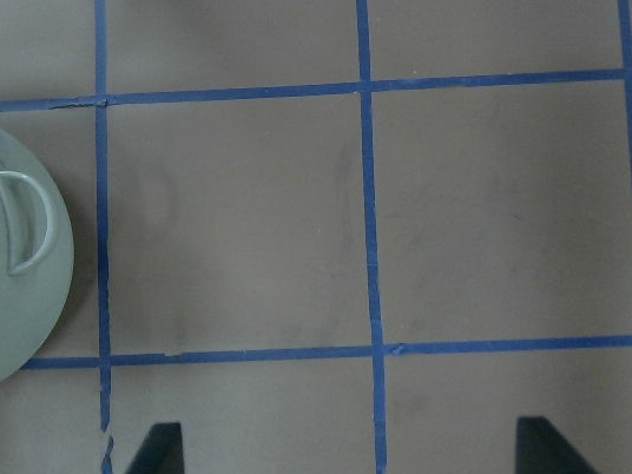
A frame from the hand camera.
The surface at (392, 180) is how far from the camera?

Depth: 49.3 centimeters.

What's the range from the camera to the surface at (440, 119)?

I'd estimate 49.4 centimeters.

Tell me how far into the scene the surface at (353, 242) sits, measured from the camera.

That's 49.2 centimeters.

